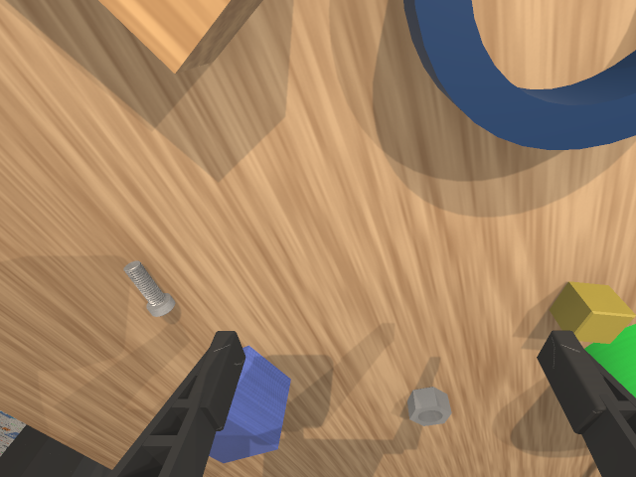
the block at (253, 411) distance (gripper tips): 121 mm.
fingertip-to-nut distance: 138 mm.
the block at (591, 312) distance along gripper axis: 34 mm.
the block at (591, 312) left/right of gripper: Right.
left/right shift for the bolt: 117 mm left.
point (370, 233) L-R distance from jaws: 5 mm left.
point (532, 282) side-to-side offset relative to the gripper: 80 mm right.
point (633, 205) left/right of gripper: Right.
